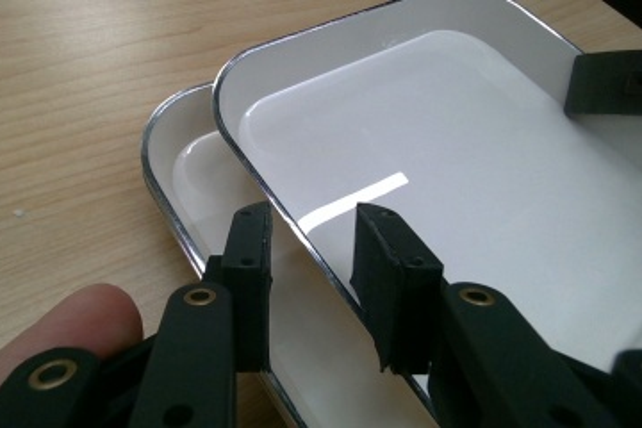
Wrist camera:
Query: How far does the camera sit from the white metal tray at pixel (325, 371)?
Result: Depth: 11.7 cm.
